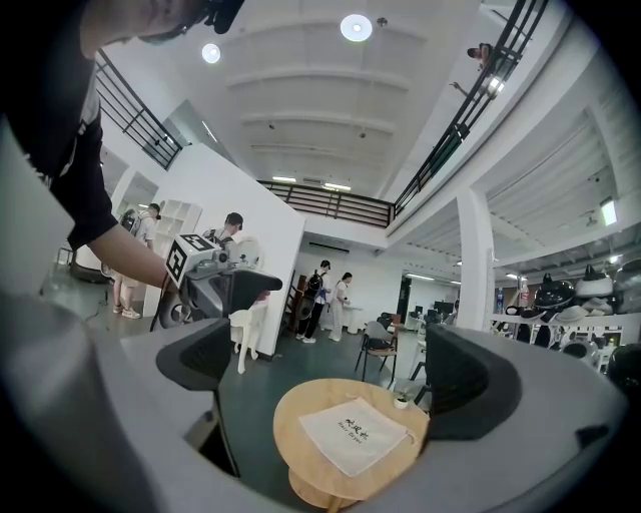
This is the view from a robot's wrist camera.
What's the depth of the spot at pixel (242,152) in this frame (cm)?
Relative to the camera, the spot at pixel (242,152) sits at a depth of 490.0 centimetres.
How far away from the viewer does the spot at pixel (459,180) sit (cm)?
The range from the camera to the spot at pixel (459,180) is 125.3 centimetres.
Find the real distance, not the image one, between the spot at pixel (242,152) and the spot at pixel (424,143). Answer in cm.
The spot at pixel (424,143) lies at a distance from the spot at pixel (242,152) of about 623.4 centimetres.
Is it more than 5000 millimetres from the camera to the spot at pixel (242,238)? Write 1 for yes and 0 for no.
0
